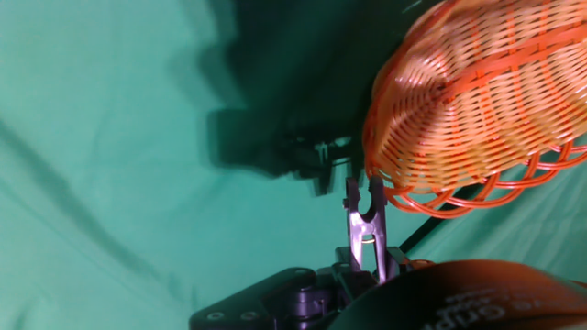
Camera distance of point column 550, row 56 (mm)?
248 mm, roughly.
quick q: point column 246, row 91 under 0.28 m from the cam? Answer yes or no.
Yes
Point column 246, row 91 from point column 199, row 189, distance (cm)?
Looks like 6.6 cm.
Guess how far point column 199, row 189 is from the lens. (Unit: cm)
Close to 24.1 cm.
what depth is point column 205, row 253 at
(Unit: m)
Maybe 0.271 m.
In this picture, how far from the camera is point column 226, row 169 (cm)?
Close to 23.8 cm.
